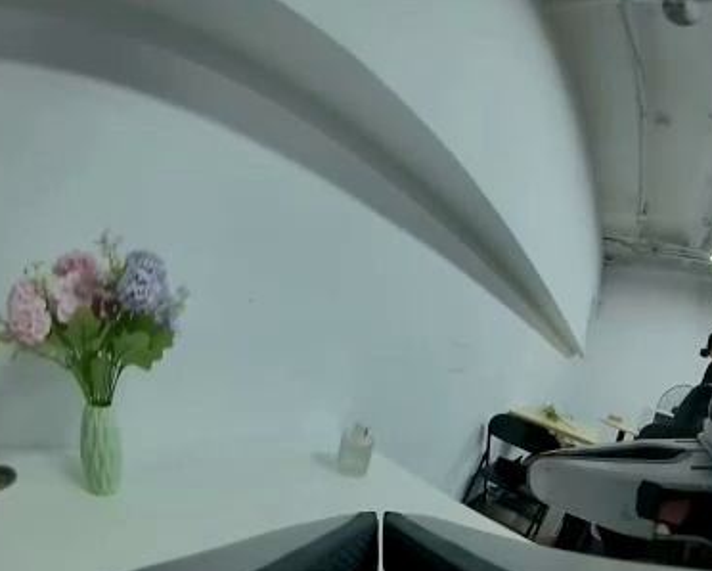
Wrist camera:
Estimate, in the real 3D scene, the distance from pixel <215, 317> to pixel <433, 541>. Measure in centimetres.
I'd say 52.3 centimetres.
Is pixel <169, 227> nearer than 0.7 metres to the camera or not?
Yes.
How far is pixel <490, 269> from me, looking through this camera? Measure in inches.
The camera is 48.9 inches from pixel <490, 269>.
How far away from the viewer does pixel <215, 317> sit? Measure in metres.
Looks like 0.504 metres.
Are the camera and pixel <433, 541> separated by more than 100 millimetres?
No.
